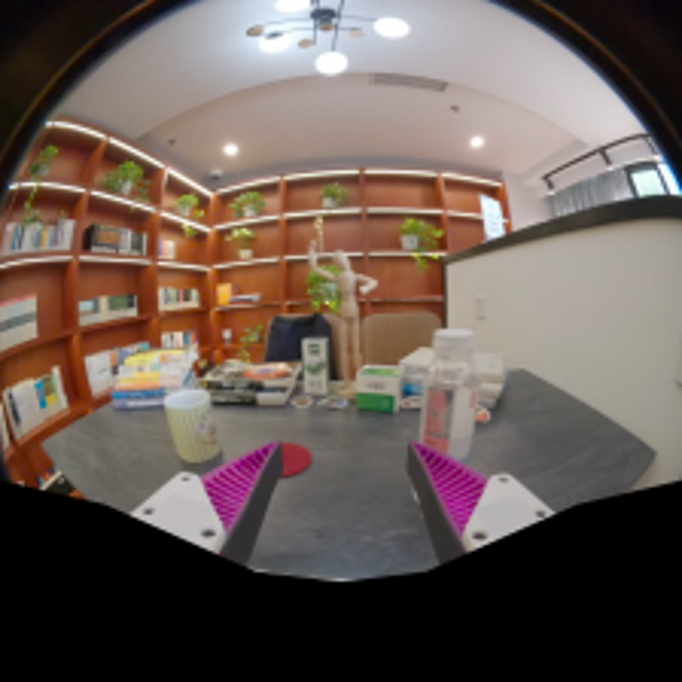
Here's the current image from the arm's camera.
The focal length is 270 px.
What's the camera depth reading for the small red coaster? A rough figure will do. Use a full sentence.
Seen from the camera, the small red coaster lies at a depth of 346 millimeters.
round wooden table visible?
No
Q: distance between point (394,412) and the pale yellow cup near (193,424)? A rough figure will do. Use a full sentence.
A straight line from point (394,412) to the pale yellow cup near (193,424) would be 361 millimeters long.
I need to know: is point (296,360) nearer the camera than point (269,522) is?
No
How far does the dark grey table near (342,458) lie from the point of view of this shot? A rough figure will do. Use a full sentence.
The dark grey table near (342,458) appears at a camera distance of 357 millimeters.
